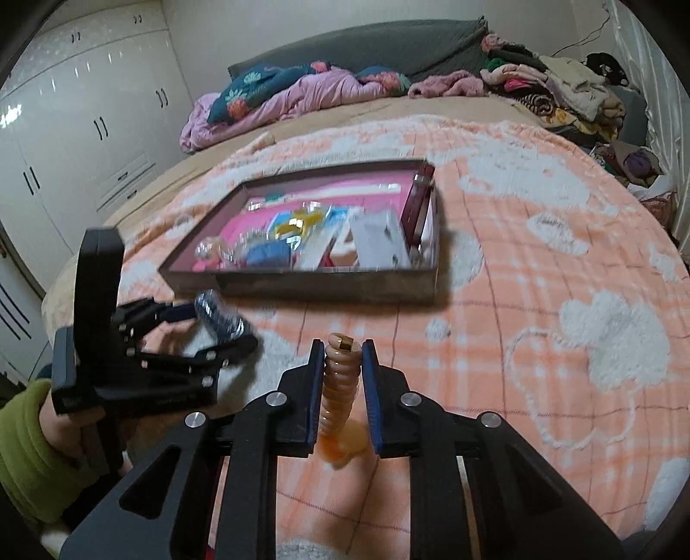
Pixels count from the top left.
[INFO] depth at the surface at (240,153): 72.8 cm
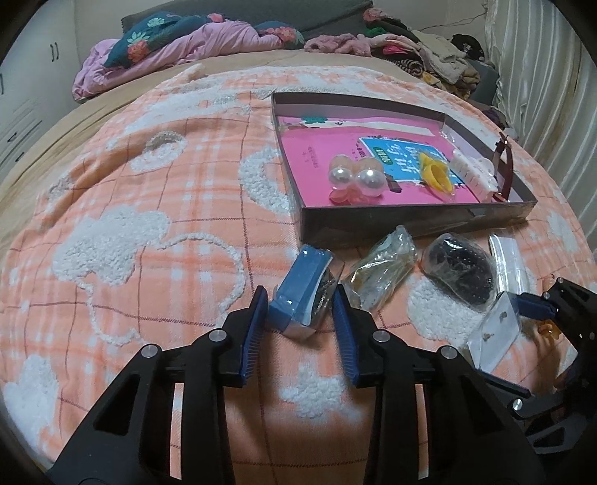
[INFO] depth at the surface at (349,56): 94.7 cm
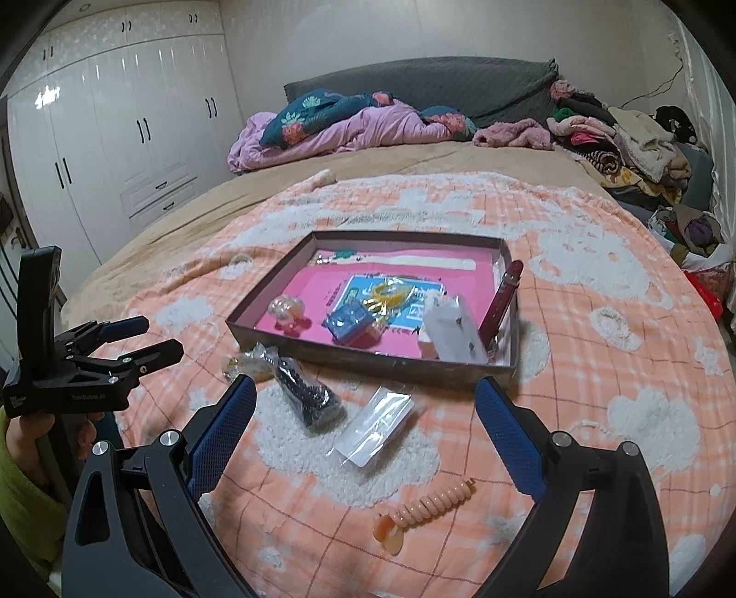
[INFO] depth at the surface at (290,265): 40.9 cm
